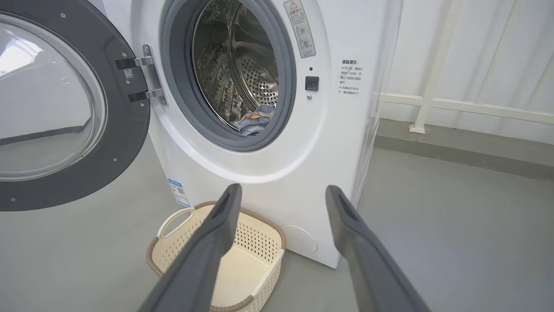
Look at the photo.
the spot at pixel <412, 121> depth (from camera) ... 107 centimeters.
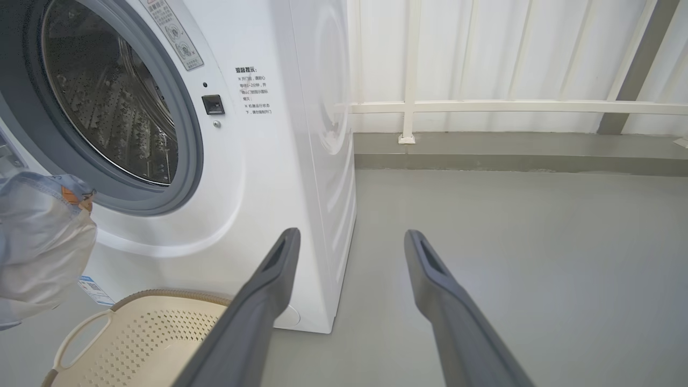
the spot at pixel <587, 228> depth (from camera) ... 72 centimeters.
